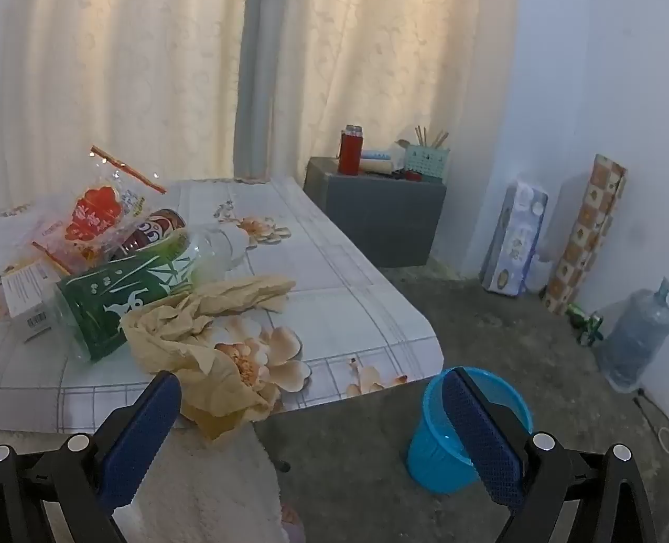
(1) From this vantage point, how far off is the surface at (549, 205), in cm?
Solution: 130.2 cm.
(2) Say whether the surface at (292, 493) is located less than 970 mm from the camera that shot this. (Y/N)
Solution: Y.
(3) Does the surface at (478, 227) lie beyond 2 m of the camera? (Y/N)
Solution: N.
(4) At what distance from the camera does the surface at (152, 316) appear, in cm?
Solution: 21.2 cm.
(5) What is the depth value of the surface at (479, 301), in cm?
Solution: 124.7 cm.
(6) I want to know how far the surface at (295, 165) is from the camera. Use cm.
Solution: 114.7 cm.
